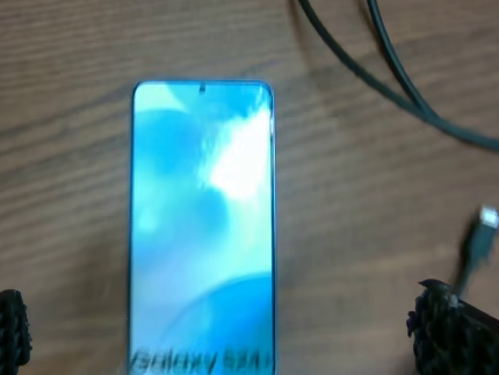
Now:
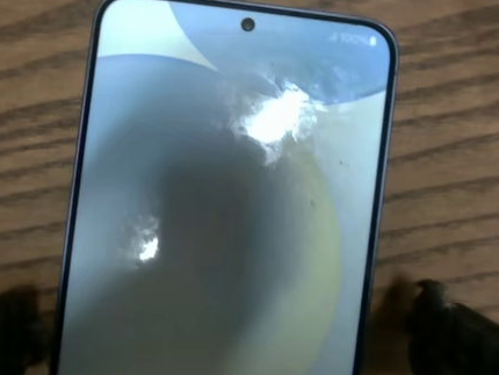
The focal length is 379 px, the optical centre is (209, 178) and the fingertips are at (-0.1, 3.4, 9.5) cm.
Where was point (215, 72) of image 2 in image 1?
[189, 114]
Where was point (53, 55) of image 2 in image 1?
[113, 113]
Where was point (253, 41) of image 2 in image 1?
[206, 97]
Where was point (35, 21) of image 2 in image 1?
[103, 97]
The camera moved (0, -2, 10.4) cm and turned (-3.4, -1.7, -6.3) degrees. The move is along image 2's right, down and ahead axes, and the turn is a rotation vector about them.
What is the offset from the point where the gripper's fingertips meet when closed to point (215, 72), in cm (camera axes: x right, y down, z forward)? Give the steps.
Match in image 1: (189, 114)
Lens distortion: small
Without the rotation = (189, 114) rotated by (3.4, 1.7, 6.3) degrees = (209, 89)
Shift in y = 89 − 72 = 17 px
Pixels from centre = 89 − 178 = -89 px
Depth = (focal length × move down − pixels from centre × move ahead) ÷ shift = (379 × (-2) − (-89) × 10.4) ÷ 17 = (-758 − (-925.6)) ÷ 17 = 167.6 ÷ 17 = 9.9 cm
Right of the camera = (x − centre x) × depth ÷ focal length = (215 − 209) × 9.9 ÷ 379 = 0.2 cm
Down from the camera = (y − centre y) × depth ÷ focal length = (72 − 178) × 9.9 ÷ 379 = -2.8 cm
Offset = (right, down, depth) − fingertips = (0.2, -2.8, 9.9) − (-0.1, 3.4, 9.5) = (0.3, -6.2, 0.4) cm
Would closing now pinch that exact spot? no
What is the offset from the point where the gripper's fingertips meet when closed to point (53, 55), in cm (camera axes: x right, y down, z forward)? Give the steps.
Match in image 1: (113, 113)
Lens distortion: small
Without the rotation = (113, 113) rotated by (3.4, 1.7, 6.3) degrees = (133, 81)
Shift in x = 133 − 53 = 80 px
Pixels from centre = 133 − 209 = -76 px
Depth = (focal length × move right − pixels from centre × move ahead) ÷ shift = (379 × 0 − (-76) × 10.4) ÷ 80 = (0 − (-790.4)) ÷ 80 = 790.4 ÷ 80 = 9.9 cm
Right of the camera = (x − centre x) × depth ÷ focal length = (53 − 209) × 9.9 ÷ 379 = -4.1 cm
Down from the camera = (y − centre y) × depth ÷ focal length = (55 − 178) × 9.9 ÷ 379 = -3.2 cm
Offset = (right, down, depth) − fingertips = (-4.1, -3.2, 9.9) − (-0.1, 3.4, 9.5) = (-4.0, -6.6, 0.4) cm
Would closing now pinch that exact spot? no
